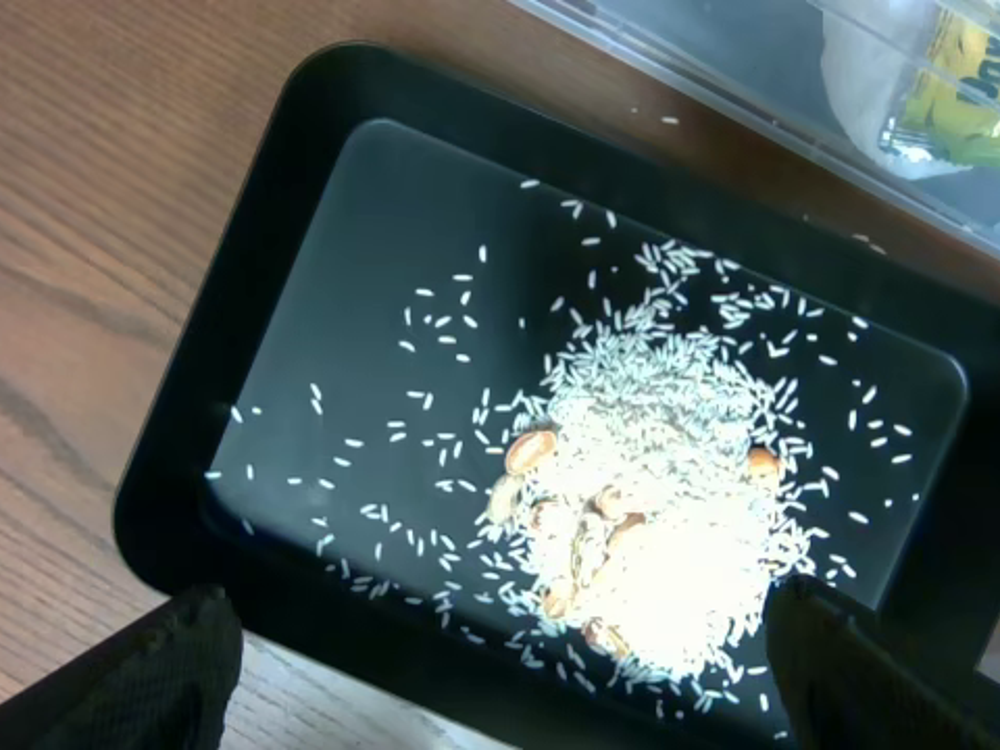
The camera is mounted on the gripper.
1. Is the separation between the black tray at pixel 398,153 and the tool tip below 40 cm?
yes
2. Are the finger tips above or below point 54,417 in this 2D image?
below
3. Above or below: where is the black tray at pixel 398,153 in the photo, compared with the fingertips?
above
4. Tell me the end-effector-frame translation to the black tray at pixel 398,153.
left 3.5 cm, up 3.6 cm, forward 18.9 cm
